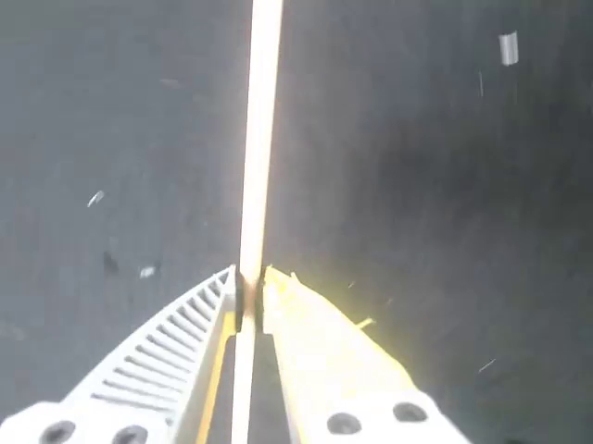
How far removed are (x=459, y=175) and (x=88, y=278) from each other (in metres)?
0.203

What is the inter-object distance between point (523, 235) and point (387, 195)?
5.9 cm

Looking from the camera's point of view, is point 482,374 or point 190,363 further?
point 482,374

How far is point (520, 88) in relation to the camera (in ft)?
0.563

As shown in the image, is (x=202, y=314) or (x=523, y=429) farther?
(x=523, y=429)

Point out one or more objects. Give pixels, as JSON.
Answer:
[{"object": "single chopstick", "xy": [258, 139]}]

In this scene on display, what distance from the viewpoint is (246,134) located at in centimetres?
20.7

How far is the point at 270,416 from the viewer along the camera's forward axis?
8.91 inches

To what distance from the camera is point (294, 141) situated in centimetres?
19.8

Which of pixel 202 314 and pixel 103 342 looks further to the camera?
pixel 103 342

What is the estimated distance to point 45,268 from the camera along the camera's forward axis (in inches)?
9.69

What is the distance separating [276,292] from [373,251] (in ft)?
0.278

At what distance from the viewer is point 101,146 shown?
0.225m

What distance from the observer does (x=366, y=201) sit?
193 mm

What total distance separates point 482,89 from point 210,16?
125mm

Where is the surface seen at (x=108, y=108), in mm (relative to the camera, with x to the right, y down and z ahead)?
(-92, -56, 220)

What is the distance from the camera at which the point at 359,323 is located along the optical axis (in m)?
0.205

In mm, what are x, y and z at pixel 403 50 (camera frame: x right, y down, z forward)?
(50, -70, 180)
